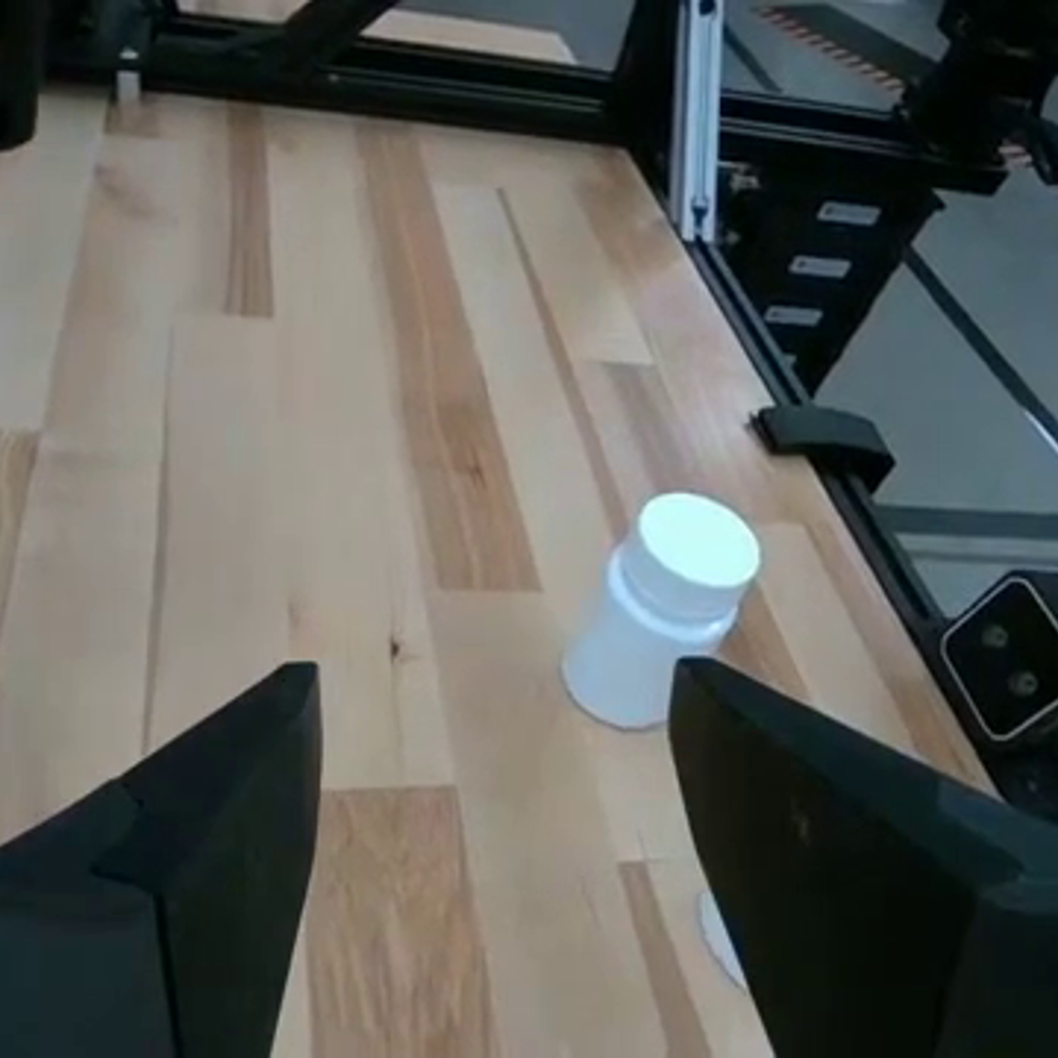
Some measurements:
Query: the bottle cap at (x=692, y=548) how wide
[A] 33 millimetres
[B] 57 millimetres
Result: A
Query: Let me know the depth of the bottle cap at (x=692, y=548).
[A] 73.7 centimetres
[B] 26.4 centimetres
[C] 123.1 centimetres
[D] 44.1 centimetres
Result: B
